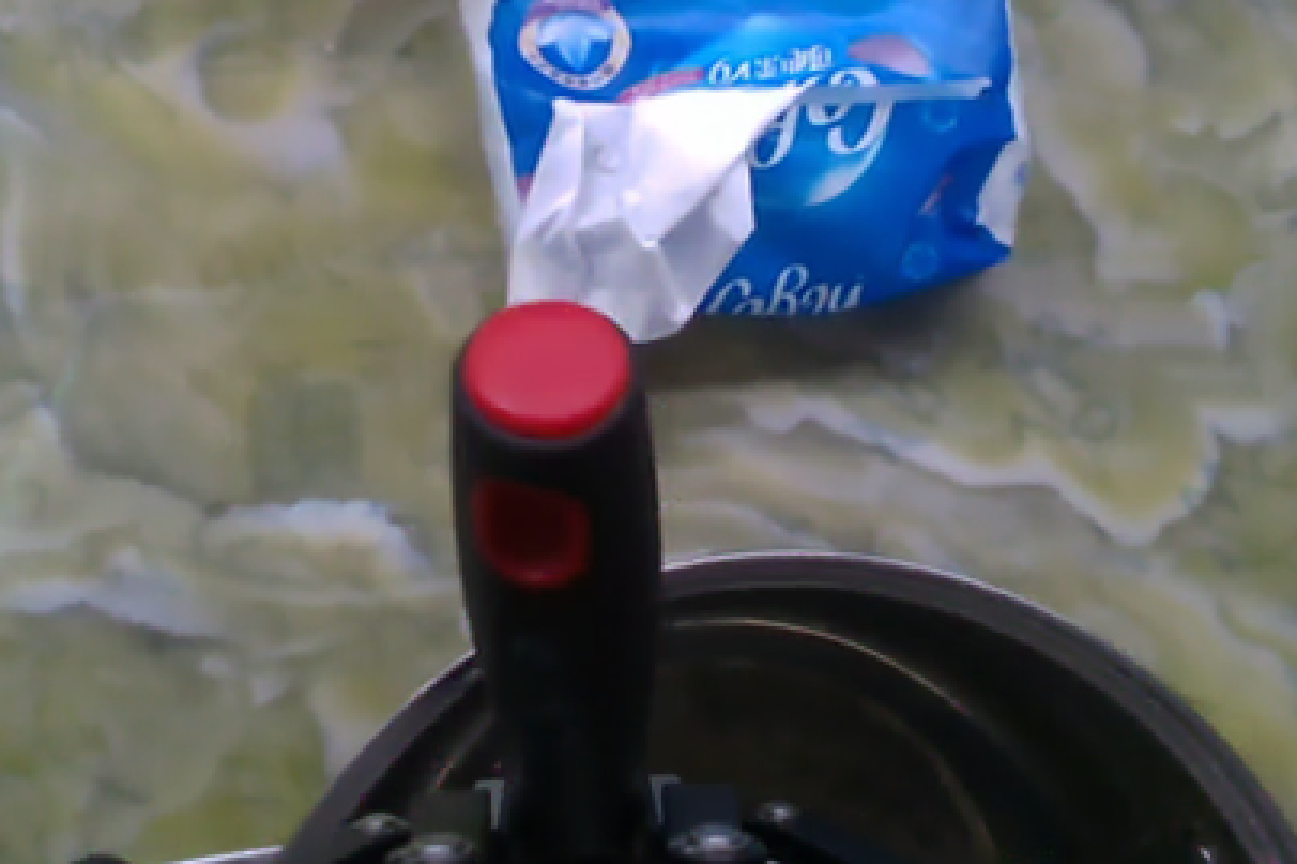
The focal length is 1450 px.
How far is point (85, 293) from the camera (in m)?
0.413
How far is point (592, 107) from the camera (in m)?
0.378
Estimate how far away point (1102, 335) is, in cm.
43.1
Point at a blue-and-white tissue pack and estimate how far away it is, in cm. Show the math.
Location: (759, 152)
Edges: (489, 160), (1020, 84)
Apparent span = sqrt((1020 - 489)**2 + (160 - 84)**2) = 536 px
Real span ~ 14.3 cm
Depth = focal length * real span / apparent span = 1450 * 14.3 / 536 = 38.7 cm
